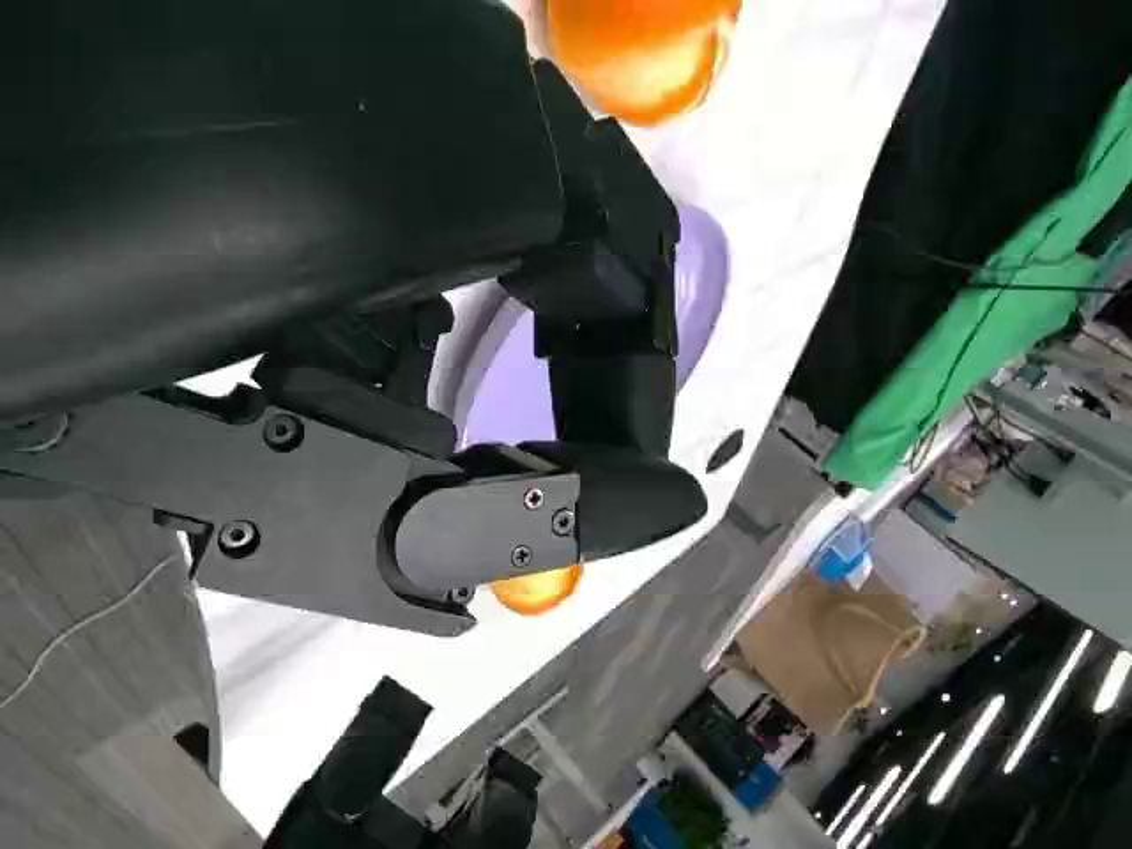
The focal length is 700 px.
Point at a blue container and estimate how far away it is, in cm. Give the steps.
Pixel: (841, 554)
Opposite edges: (820, 576), (865, 526)
Size in pixels = √((865 - 820)² + (576 - 526)²) = 67 px
Physical size ≈ 12.4 cm
Distance from the camera = focal length · physical size / size in pixels = 700 · 12.4 / 67 = 129.6 cm
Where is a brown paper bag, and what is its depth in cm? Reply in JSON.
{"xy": [832, 648], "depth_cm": 121.4}
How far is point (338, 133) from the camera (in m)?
0.06
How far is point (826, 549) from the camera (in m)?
1.24
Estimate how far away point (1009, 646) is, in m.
4.37
